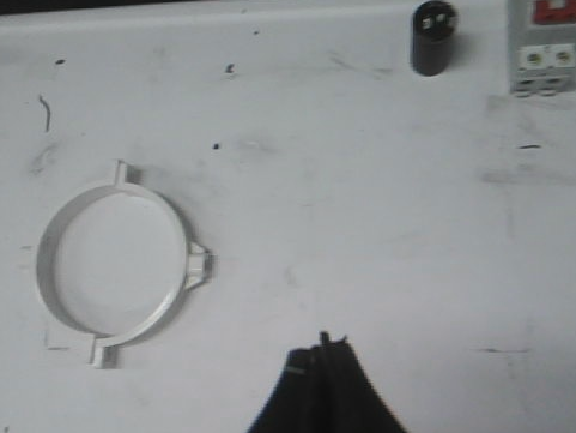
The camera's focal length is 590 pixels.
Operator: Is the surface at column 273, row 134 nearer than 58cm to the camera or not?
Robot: Yes
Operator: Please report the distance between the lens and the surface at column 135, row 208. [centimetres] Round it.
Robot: 46cm
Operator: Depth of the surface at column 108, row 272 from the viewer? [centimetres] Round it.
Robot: 45cm
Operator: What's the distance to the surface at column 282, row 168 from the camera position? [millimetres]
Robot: 450mm
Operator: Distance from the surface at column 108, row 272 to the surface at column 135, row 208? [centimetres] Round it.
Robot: 5cm
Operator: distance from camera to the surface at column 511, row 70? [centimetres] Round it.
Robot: 41cm
